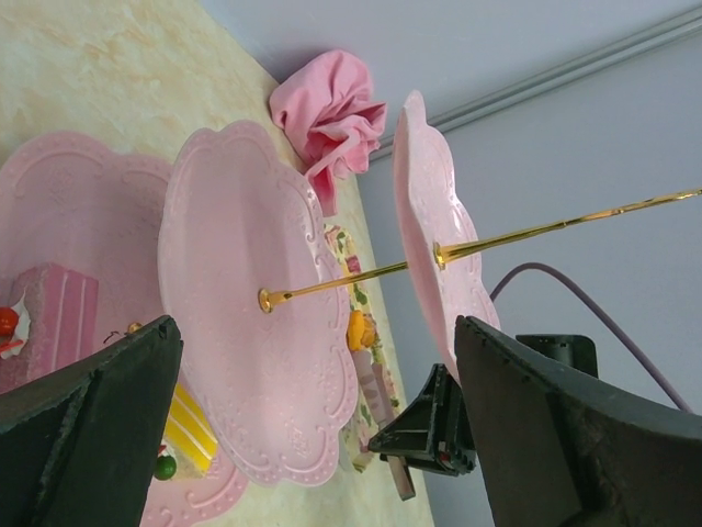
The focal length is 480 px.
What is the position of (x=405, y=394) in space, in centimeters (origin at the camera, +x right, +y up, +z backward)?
(9.3, -22.9, -83.8)

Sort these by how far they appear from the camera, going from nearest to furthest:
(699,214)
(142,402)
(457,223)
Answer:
1. (142,402)
2. (457,223)
3. (699,214)

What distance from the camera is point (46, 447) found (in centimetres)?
7.2

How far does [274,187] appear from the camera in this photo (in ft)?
1.006

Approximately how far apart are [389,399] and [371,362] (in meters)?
0.052

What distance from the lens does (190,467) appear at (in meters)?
0.285

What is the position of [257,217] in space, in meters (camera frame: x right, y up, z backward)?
(-0.058, 0.028, -0.287)

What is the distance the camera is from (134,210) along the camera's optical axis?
1.089 ft

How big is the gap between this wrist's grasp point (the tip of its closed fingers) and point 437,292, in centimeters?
4.9

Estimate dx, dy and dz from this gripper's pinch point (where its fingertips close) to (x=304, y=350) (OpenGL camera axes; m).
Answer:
(-0.019, -0.036, -0.153)

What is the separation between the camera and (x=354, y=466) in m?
0.527

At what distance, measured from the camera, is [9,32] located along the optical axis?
0.923ft

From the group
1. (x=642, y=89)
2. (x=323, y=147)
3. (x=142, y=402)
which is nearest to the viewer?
(x=142, y=402)

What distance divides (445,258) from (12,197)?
23.1cm

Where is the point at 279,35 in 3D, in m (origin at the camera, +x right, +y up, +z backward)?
(-0.100, 0.314, -0.646)

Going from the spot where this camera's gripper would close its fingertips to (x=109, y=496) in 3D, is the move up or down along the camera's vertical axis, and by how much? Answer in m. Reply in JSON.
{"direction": "down", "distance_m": 0.029}

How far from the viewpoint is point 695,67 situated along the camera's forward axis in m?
0.790

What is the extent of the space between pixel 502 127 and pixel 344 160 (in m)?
0.369

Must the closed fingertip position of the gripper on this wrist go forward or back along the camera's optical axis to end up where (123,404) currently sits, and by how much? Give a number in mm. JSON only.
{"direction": "back", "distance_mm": 47}

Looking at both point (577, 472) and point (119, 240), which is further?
point (119, 240)

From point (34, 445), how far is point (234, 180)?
21.3 centimetres

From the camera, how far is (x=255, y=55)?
2.150 feet

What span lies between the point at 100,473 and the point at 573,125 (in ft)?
2.996

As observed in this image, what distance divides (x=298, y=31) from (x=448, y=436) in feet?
1.800

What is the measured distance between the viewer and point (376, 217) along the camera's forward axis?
3.115ft

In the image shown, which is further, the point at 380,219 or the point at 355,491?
the point at 380,219

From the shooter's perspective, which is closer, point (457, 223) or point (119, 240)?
point (457, 223)
